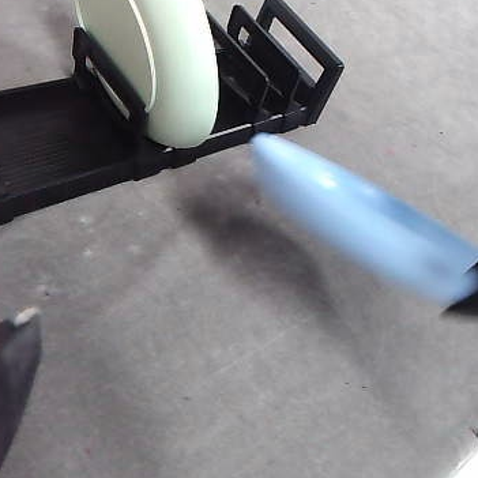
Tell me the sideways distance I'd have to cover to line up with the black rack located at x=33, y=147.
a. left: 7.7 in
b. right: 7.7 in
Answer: a
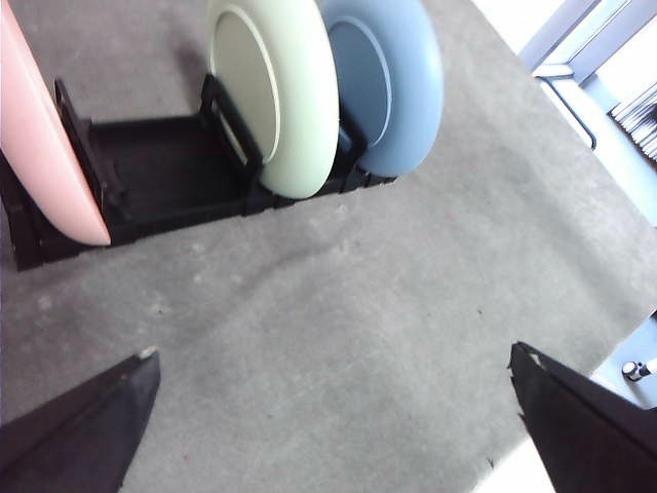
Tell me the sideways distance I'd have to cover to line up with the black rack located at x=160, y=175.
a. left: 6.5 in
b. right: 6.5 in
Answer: a
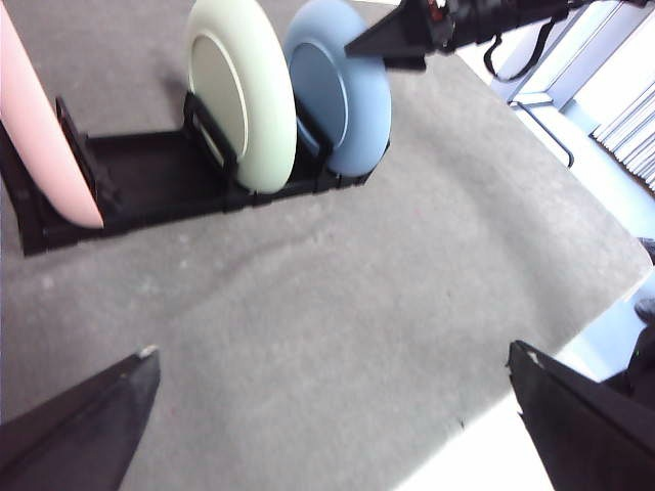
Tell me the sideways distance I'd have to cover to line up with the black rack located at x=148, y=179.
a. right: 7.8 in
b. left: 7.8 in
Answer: b
